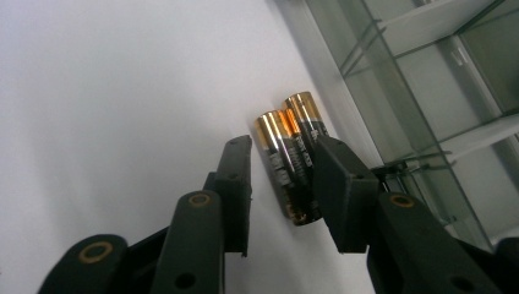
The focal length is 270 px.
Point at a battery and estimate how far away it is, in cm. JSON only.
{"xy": [273, 123], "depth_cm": 11.3}
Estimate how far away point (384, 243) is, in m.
0.064
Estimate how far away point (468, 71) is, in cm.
12.9
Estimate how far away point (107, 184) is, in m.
0.121
